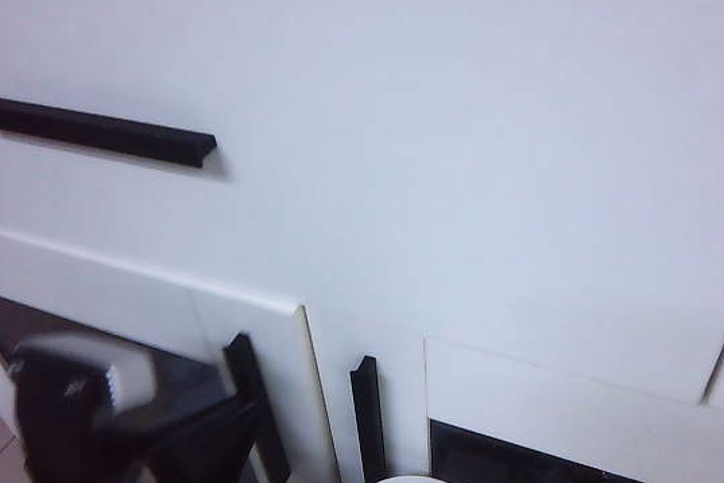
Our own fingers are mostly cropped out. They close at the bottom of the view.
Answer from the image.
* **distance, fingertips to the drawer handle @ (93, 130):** 25 cm
